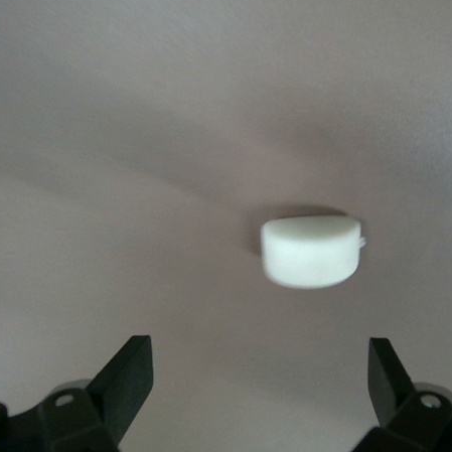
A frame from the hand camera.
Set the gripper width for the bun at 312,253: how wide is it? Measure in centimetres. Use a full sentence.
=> The bun at 312,253 measures 6cm across.
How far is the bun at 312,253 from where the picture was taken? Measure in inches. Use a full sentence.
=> Looking through the camera, the bun at 312,253 is about 9in away.
